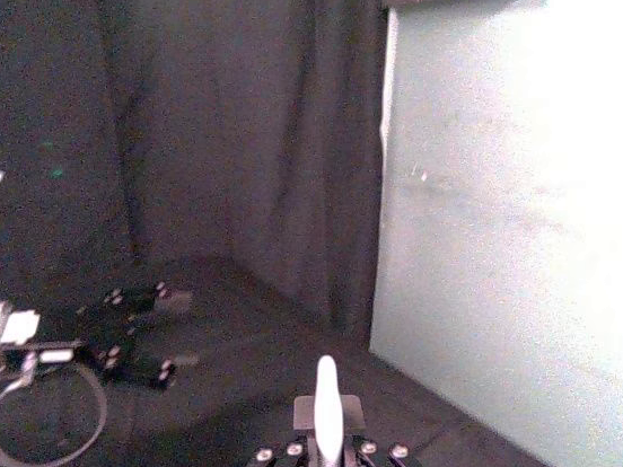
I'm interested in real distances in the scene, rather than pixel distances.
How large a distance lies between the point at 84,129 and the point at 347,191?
489 millimetres

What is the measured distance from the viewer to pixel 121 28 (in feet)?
2.317

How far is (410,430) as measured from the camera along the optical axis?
1.442 feet

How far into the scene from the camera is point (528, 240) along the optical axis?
70.1 centimetres

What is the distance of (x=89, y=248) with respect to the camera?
0.785m

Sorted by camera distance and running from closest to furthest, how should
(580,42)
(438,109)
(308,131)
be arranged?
(580,42), (438,109), (308,131)

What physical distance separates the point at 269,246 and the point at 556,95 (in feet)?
1.853

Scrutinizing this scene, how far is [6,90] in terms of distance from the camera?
0.652 m

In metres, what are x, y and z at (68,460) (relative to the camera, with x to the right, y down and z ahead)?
(-0.201, 0.188, 0.353)

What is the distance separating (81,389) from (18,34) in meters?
0.525

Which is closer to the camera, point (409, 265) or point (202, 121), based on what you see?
point (202, 121)

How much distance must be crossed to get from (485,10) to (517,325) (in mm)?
503

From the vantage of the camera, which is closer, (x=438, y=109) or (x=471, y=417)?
(x=471, y=417)

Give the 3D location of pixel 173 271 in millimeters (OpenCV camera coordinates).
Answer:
(-259, 71, 821)

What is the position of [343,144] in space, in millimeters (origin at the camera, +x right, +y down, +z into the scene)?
(62, -173, 877)

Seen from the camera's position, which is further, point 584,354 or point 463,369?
point 463,369

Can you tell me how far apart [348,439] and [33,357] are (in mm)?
311

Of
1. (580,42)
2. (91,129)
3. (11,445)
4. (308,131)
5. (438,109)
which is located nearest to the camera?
(11,445)

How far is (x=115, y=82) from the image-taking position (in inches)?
28.65

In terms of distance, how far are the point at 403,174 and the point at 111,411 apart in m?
0.654

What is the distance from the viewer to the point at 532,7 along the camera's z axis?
64.8 cm

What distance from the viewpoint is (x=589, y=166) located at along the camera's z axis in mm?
620

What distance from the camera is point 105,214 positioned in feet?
2.566
